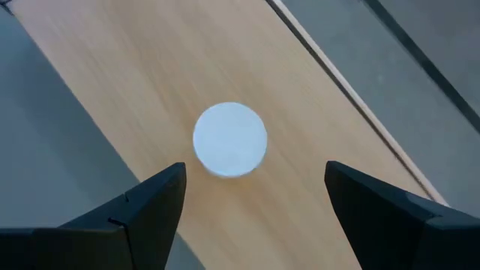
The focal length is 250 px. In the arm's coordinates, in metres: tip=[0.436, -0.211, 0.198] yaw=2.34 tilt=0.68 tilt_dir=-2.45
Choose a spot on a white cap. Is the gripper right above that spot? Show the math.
White cap: pixel (229, 140)
Where the gripper would land: (243, 194)
Offset right in the image ≈ -0.015 m
Offset up in the image ≈ 0.025 m
Image right, in the arm's axes = (cos(yaw), sin(yaw)) = (cos(2.34), sin(2.34)) = (-0.696, 0.718)
Image up, in the arm's axes = (-sin(yaw), cos(yaw)) = (-0.718, -0.696)
Move = offset right × image right + offset up × image up = -0.015 × (-0.696, 0.718) + 0.025 × (-0.718, -0.696) = (-0.008, -0.028) m
Target = tip + move = (0.436, -0.211) + (-0.008, -0.028) = (0.428, -0.239) m
Distance to move = √((-0.008)² + (-0.028)²) = 0.029 m
Lined up (within 0.02 m)? 0.029 ≥ 0.02, so no
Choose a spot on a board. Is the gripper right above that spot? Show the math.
Board: pixel (112, 75)
Where the gripper would land: (243, 194)
Offset right in the image ≈ -0.114 m
Offset up in the image ≈ 0.096 m
Image right, in the arm's axes = (cos(yaw), sin(yaw)) = (cos(2.34), sin(2.34)) = (-0.696, 0.718)
Image up, in the arm's axes = (-sin(yaw), cos(yaw)) = (-0.718, -0.696)
Move = offset right × image right + offset up × image up = -0.114 × (-0.696, 0.718) + 0.096 × (-0.718, -0.696) = (0.010, -0.149) m
Target = tip + move = (0.436, -0.211) + (0.010, -0.149) = (0.446, -0.360) m
Distance to move = √(0.010² + (-0.149)²) = 0.149 m
Lined up (within 0.02 m)? 0.149 ≥ 0.02, so no
